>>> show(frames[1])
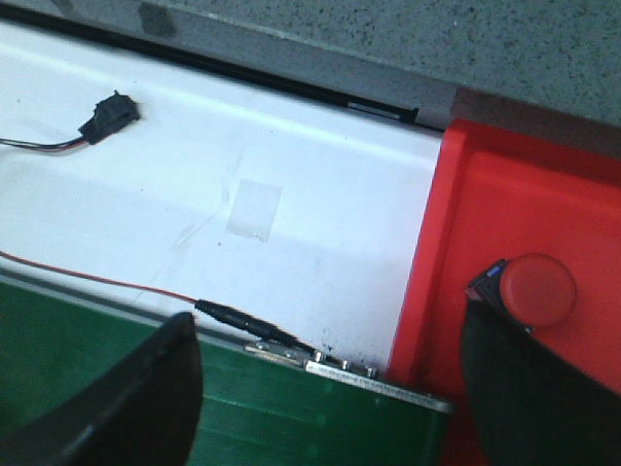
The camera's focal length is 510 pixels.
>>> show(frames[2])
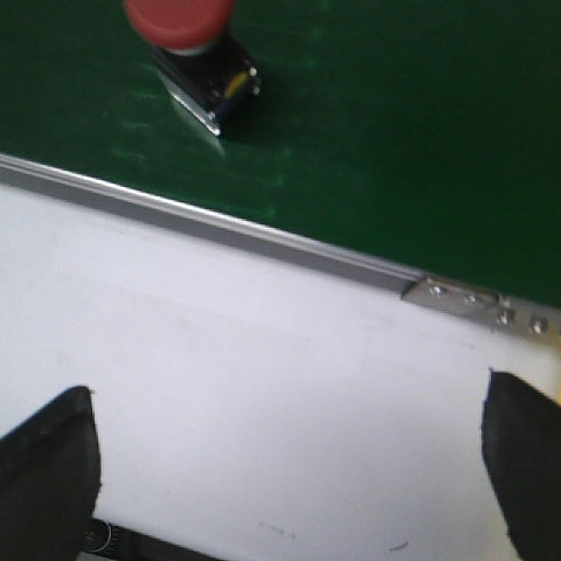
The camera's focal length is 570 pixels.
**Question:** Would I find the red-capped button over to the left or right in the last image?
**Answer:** left

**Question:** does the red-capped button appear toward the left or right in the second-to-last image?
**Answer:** right

